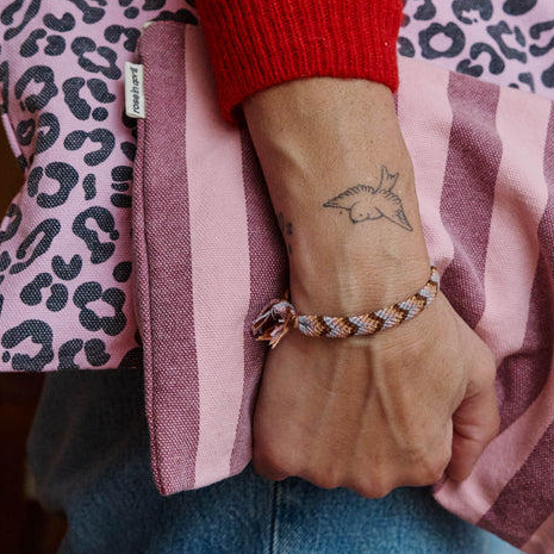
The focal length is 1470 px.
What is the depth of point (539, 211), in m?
0.541
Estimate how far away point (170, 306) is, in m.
0.504
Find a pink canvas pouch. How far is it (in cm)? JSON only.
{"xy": [92, 134], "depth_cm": 52.6}
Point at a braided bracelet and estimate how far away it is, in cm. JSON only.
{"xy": [342, 327], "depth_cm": 49.4}
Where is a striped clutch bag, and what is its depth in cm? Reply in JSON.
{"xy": [516, 269], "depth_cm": 55.2}
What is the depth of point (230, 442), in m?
0.513
